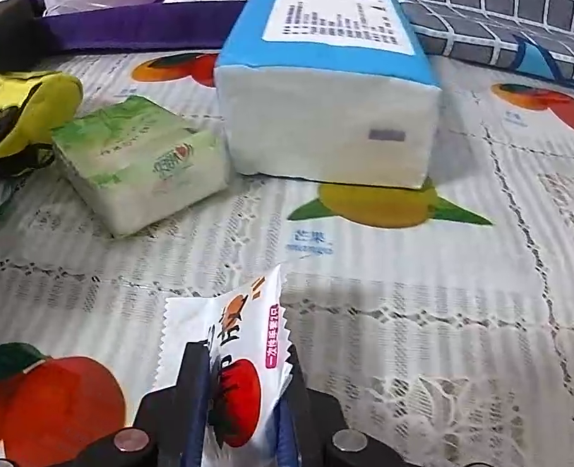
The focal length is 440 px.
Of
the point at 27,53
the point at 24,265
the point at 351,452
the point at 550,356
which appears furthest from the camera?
the point at 27,53

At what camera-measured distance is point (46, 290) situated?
0.486 ft

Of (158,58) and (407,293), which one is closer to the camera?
(407,293)

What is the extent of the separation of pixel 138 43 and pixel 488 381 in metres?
0.313

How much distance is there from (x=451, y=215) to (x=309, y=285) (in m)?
0.074

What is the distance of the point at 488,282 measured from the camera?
0.507ft

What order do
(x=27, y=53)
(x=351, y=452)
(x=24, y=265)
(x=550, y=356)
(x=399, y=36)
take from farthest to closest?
1. (x=27, y=53)
2. (x=399, y=36)
3. (x=24, y=265)
4. (x=550, y=356)
5. (x=351, y=452)

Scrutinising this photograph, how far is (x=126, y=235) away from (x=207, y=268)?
3.7cm

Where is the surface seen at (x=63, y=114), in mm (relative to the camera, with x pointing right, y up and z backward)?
(-116, 64, -201)

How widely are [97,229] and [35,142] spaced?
69 mm

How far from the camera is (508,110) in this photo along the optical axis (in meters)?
0.248

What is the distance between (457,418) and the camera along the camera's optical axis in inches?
4.66

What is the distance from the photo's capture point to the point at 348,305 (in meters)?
0.148

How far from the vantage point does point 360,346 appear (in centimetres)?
13.7

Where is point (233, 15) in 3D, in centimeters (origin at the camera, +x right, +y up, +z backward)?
(-3.6, 15.8, -28.5)

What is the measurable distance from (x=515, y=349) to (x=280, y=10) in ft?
0.597

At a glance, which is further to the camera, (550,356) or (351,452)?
(550,356)

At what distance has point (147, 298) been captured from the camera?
148 mm

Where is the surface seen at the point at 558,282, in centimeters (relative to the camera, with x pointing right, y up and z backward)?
(11.3, -1.9, -15.4)

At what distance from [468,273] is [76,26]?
0.326 meters

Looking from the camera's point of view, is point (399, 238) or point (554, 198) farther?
point (554, 198)

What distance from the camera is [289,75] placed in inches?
6.19

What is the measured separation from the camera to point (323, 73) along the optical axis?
6.12 inches
